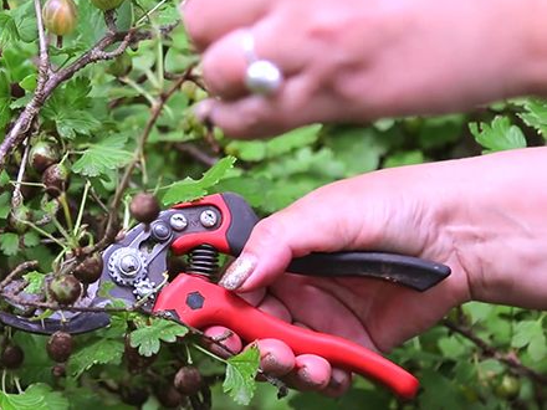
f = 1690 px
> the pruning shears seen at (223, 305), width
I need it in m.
0.057 meters.
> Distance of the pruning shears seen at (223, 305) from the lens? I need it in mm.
735 millimeters.
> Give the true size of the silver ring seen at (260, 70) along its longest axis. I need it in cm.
2.4 centimeters.
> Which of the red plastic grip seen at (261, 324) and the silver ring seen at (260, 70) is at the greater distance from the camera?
The red plastic grip.
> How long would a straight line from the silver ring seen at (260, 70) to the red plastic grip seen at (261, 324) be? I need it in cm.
20.0 centimeters.
